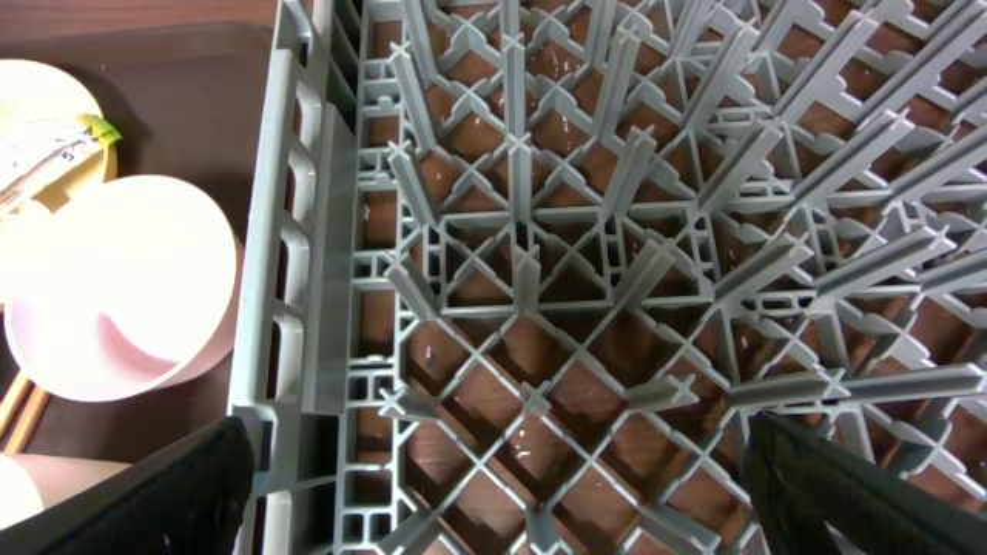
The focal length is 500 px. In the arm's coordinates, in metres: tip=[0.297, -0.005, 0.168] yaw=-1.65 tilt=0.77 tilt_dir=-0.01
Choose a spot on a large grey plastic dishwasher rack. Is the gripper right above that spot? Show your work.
Large grey plastic dishwasher rack: pixel (768, 221)
Going straight down, the gripper lands at: (512, 455)
Offset right in the image ~ 0.148 m
Offset up in the image ~ 0.127 m
Image right, in the arm's axes = (cos(yaw), sin(yaw)) = (cos(-1.65), sin(-1.65)) = (-0.079, -0.997)
Image up, in the arm's axes = (-sin(yaw), cos(yaw)) = (0.997, -0.079)
Move = offset right * image right + offset up * image up = 0.148 * (-0.079, -0.997) + 0.127 * (0.997, -0.079) = (0.115, -0.158) m
Target = tip + move = (0.297, -0.005) + (0.115, -0.158) = (0.412, -0.163) m
Distance to move = sqrt(0.115**2 + (-0.158)**2) = 0.195 m
Lined up (within 0.02 m)? 0.195 >= 0.02, so no
